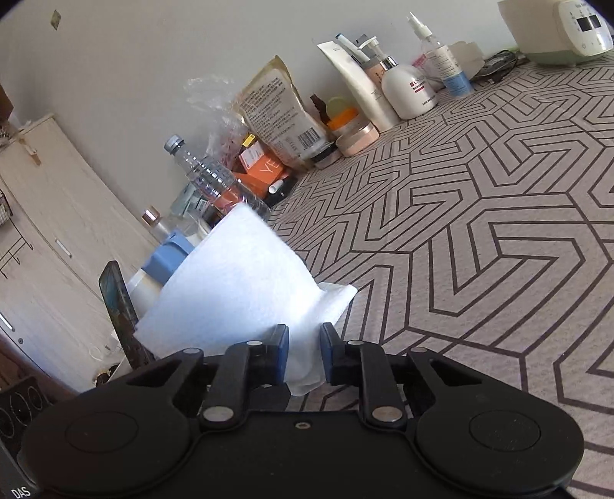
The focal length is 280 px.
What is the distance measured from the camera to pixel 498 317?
0.103 metres

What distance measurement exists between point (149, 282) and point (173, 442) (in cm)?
51.9

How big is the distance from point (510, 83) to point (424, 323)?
1.193 feet

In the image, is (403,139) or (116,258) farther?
(116,258)

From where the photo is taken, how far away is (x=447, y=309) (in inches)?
5.00

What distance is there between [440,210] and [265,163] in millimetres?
473

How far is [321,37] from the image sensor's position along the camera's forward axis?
1.512 ft

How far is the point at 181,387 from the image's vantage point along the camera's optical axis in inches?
2.57

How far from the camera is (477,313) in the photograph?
113 millimetres

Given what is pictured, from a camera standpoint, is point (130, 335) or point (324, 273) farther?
point (130, 335)

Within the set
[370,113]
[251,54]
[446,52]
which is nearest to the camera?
[446,52]

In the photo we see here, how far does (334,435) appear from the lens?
0.052 meters

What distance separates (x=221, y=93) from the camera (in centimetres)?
48.4

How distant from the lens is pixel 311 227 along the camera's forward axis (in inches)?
12.90

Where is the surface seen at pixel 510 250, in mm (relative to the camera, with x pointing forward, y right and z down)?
(119, 108, -9)

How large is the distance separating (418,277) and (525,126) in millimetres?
184

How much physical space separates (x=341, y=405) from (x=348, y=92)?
0.596m

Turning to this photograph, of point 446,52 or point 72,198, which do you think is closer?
point 446,52

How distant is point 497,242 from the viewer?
12.9 centimetres

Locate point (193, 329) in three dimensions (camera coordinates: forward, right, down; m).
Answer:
(0.113, -0.046, 0.026)

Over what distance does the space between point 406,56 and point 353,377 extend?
607 millimetres

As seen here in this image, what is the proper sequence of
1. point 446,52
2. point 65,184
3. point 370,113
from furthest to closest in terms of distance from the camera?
point 65,184 → point 370,113 → point 446,52

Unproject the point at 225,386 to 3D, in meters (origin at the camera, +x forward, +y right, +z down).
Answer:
(0.066, -0.019, 0.030)
